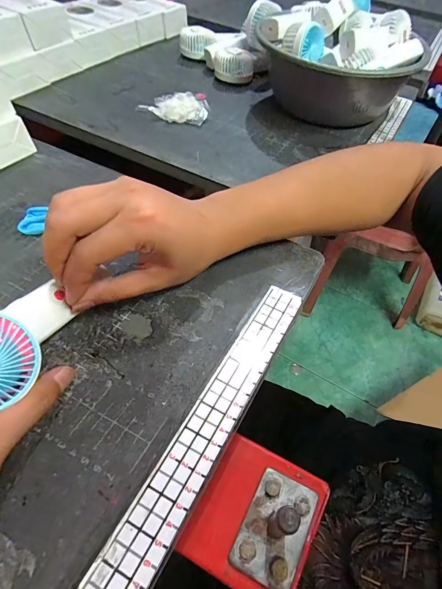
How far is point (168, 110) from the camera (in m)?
0.450
